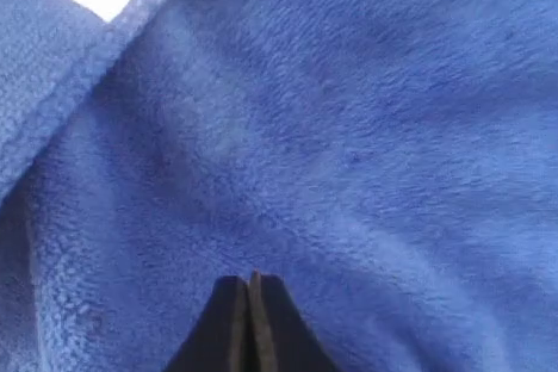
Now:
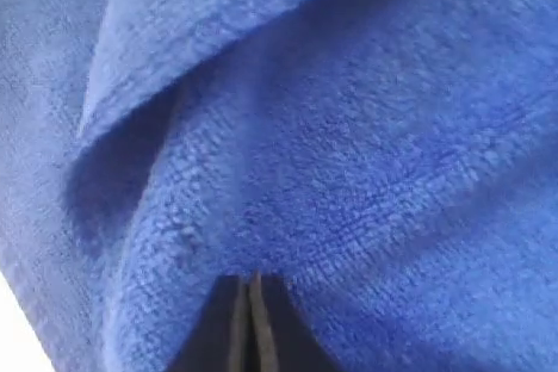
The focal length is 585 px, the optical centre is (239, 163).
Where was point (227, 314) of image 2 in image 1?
on the gripper
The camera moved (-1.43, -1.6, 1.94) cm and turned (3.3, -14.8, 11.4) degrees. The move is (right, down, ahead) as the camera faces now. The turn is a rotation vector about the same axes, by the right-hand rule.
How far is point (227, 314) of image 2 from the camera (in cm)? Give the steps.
Match in image 1: it moves with the camera, so can't triangulate
Estimated depth ≈ 9.8 cm
